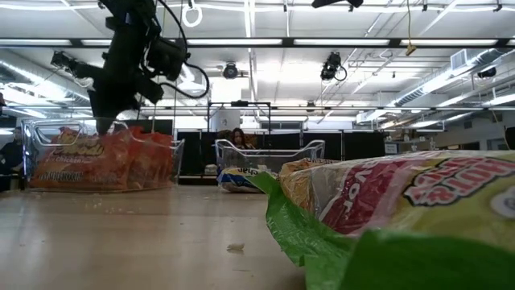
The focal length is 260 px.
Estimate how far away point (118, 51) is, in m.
0.477
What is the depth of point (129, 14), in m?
0.492
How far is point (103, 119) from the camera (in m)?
0.473
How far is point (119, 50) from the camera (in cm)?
47.8
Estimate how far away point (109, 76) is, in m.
0.407
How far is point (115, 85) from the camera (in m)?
0.422
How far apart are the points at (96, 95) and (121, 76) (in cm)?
5.3
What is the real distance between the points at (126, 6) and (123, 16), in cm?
3.1
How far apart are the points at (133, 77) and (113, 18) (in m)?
0.115
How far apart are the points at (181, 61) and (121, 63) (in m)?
0.110
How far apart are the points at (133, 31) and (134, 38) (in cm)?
1.1
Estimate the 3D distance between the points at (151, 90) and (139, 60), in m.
0.073
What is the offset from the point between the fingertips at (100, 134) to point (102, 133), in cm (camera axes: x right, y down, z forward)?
0.6, -0.1, -0.3
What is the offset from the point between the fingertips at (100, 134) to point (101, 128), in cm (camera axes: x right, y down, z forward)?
0.7, -1.0, -0.7
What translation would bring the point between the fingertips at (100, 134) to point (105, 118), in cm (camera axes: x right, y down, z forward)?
1.4, -2.9, -0.9
